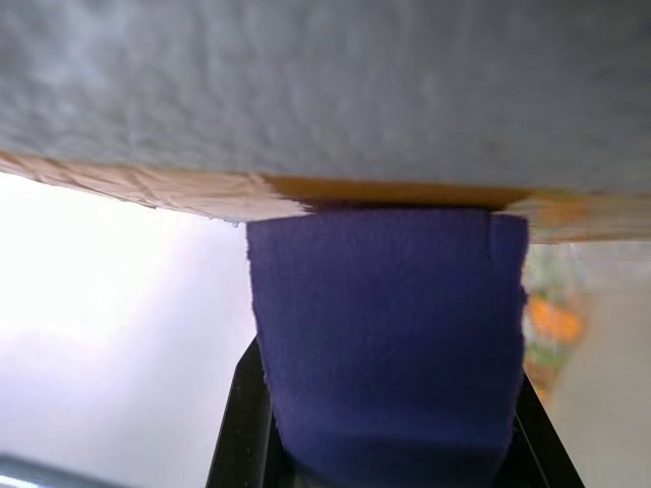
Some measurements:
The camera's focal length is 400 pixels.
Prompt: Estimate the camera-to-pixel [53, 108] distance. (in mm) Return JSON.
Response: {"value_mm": 48}

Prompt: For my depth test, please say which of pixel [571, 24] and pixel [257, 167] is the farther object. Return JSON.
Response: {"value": "pixel [257, 167]"}

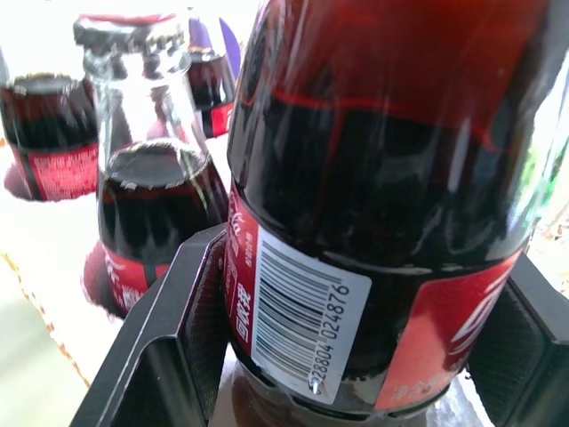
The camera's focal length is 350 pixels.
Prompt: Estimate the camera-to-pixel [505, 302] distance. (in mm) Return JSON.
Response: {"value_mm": 63}

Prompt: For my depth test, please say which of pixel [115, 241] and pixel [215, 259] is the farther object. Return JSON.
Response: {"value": "pixel [115, 241]"}

